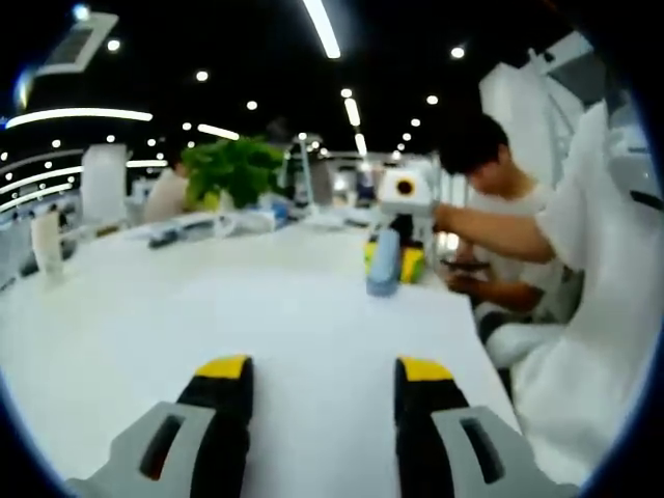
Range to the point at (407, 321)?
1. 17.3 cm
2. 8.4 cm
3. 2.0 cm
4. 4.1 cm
1.
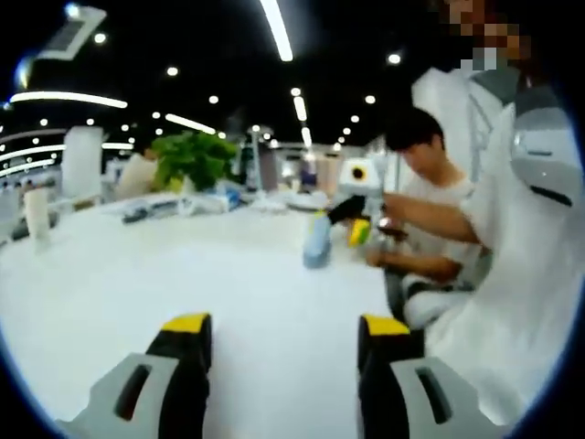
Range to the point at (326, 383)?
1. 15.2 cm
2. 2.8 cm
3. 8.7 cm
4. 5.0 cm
3.
